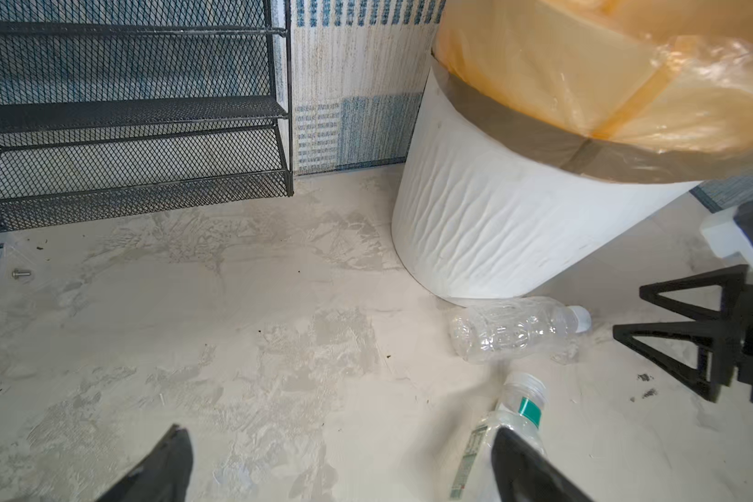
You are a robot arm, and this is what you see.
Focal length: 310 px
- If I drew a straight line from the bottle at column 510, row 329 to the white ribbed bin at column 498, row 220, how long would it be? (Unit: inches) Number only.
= 5.0
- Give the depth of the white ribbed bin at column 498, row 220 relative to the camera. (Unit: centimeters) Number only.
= 27.1
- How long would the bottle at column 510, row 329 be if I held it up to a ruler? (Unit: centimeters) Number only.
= 16.7
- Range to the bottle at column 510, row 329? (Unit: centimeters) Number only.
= 33.3
